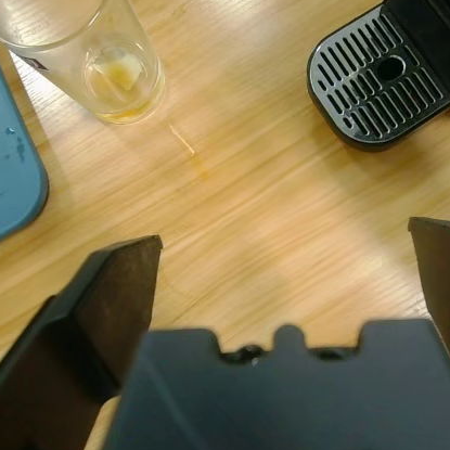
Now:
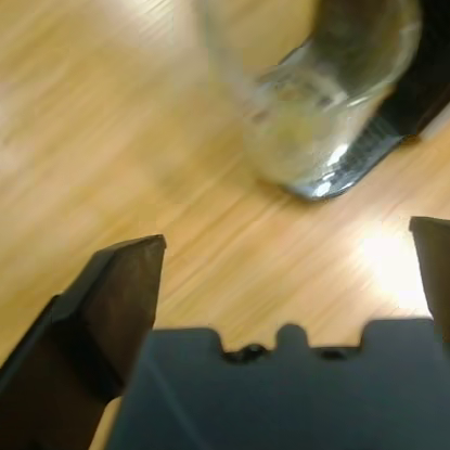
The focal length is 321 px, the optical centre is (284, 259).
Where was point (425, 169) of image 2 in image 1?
out of view
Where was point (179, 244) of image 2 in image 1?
[238, 172]
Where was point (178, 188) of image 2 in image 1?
[245, 124]
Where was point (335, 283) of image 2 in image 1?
[369, 228]
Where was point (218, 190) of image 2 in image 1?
[279, 130]
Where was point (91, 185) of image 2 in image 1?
[174, 112]
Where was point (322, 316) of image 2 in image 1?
[352, 254]
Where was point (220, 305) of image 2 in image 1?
[265, 229]
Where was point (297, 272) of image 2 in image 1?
[336, 213]
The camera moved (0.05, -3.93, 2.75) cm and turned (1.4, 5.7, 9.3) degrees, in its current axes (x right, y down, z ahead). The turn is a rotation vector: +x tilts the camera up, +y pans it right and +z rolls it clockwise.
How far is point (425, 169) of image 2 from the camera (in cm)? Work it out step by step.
Match in image 1: out of view, so can't triangulate
Depth ≈ 21.7 cm
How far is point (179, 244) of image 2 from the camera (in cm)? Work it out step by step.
Match in image 1: (238, 172)
Lens distortion: small
Without the rotation = (238, 172) rotated by (-1.4, -5.7, -9.3) degrees = (192, 190)
Parallax in y = 190 - 244 = -54 px
Pixels from centre = 190 - 259 = -69 px
Depth = (focal length · move down - pixels from centre · move ahead) / parallax = (321 · (-3.93) - (-69) · 2.75) / (-54) = (-1261.53 - (-189.75)) / (-54) = -1071.78 / (-54) = 19.8 cm
